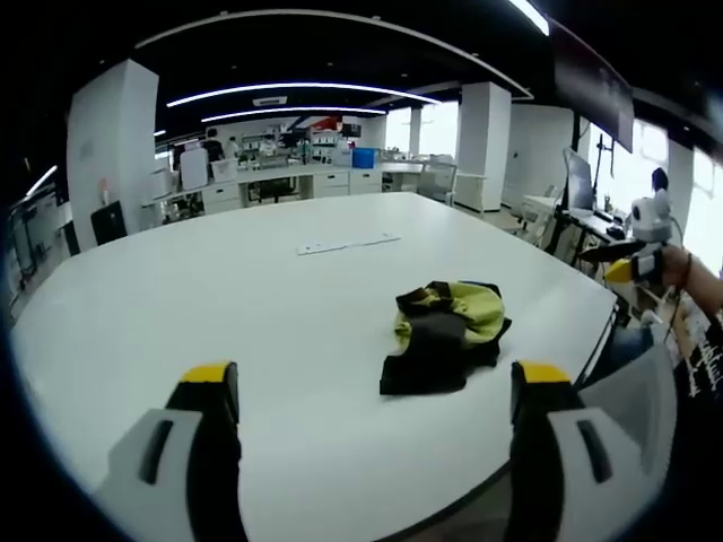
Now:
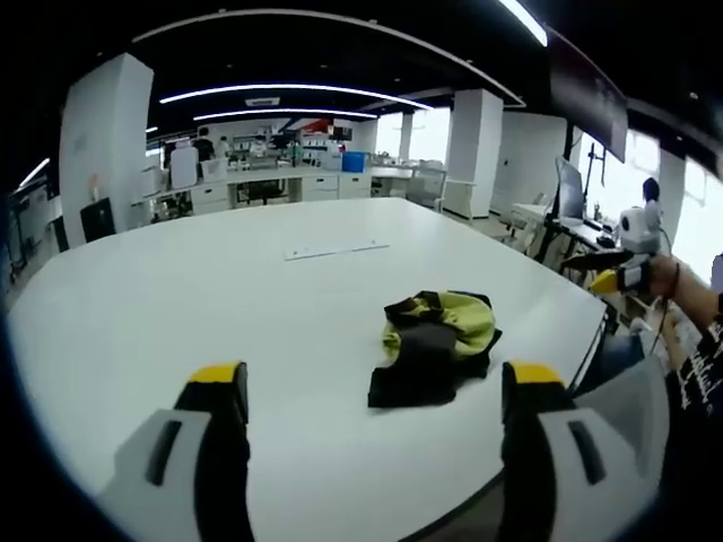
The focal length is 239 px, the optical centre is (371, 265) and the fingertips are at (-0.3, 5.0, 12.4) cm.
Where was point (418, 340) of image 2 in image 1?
[428, 329]
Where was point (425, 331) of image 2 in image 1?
[435, 320]
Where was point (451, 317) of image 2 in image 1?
[461, 307]
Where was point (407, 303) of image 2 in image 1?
[418, 293]
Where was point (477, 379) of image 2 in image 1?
[487, 368]
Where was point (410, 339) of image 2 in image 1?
[421, 328]
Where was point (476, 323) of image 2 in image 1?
[485, 312]
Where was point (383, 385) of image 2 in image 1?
[395, 373]
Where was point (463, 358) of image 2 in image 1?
[473, 346]
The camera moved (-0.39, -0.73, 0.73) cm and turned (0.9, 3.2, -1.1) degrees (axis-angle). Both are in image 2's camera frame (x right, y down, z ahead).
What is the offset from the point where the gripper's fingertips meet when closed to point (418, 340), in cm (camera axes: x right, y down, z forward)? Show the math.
Same point in image 1: (428, 329)
Lens distortion: small
Corrected for the turn = (428, 329) rotated by (-0.9, -3.2, 1.1) degrees = (413, 333)
Shift in y = 333 - 340 = -7 px, too small to triangulate
Estimated depth ≈ 26.4 cm
Right of the camera ≈ 5.4 cm
Down from the camera ≈ 8.7 cm
From the fingertips = (right, down, depth) - fingertips = (5.4, 8.7, 26.4) - (-0.3, 5.0, 12.4) = (5.7, 3.7, 14.0) cm
Would closing now pinch that exact spot? no
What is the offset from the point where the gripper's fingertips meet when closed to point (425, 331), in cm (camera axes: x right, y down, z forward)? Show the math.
Same point in image 1: (435, 320)
Lens distortion: small
Corrected for the turn = (435, 320) rotated by (-0.9, -3.2, 1.1) degrees = (420, 324)
Shift in y = 324 - 331 = -7 px, too small to triangulate
Estimated depth ≈ 28.2 cm
Right of the camera ≈ 6.6 cm
Down from the camera ≈ 8.1 cm
From the fingertips = (right, down, depth) - fingertips = (6.6, 8.1, 28.2) - (-0.3, 5.0, 12.4) = (6.9, 3.1, 15.8) cm
Would closing now pinch that exact spot? no
